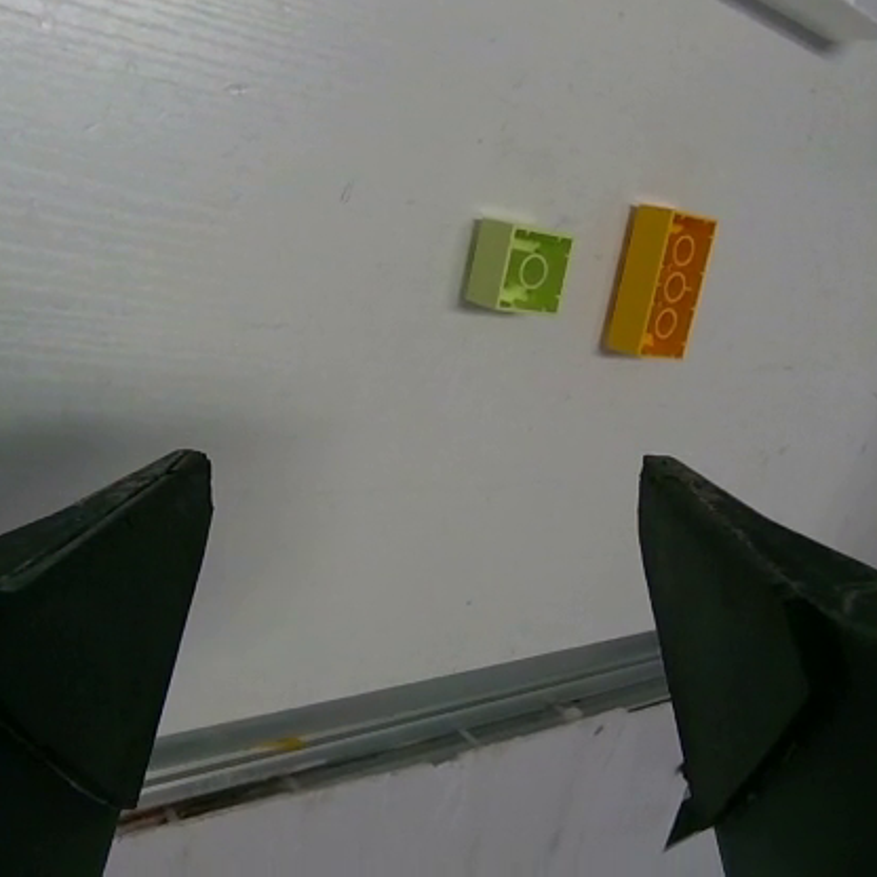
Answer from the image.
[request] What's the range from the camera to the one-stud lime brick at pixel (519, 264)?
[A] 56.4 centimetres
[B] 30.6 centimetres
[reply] B
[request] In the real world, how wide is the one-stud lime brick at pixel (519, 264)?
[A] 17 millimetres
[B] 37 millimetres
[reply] B
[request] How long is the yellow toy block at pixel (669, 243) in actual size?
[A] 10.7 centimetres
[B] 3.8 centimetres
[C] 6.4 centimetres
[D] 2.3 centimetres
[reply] C
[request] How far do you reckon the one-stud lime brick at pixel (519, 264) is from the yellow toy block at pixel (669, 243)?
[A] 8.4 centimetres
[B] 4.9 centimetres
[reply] A
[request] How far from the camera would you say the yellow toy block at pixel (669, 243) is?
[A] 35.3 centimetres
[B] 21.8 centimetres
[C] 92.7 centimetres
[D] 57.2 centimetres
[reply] A
